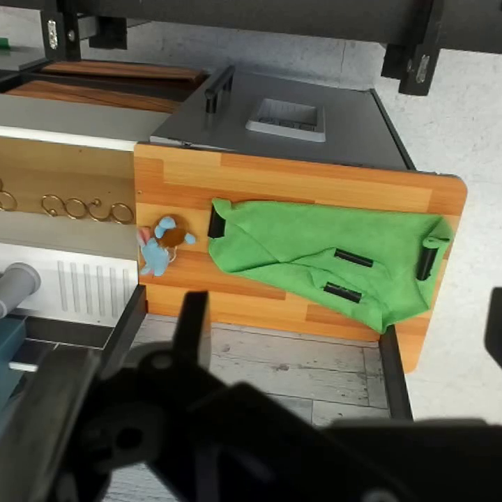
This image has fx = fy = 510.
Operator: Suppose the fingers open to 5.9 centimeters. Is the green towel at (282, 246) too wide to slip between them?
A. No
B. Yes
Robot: B. Yes
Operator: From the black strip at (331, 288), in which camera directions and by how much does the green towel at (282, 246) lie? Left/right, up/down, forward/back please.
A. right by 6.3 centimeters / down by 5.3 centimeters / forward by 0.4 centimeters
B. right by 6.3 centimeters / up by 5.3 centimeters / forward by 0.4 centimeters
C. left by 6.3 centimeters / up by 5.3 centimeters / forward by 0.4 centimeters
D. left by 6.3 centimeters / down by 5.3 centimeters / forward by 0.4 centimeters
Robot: C. left by 6.3 centimeters / up by 5.3 centimeters / forward by 0.4 centimeters
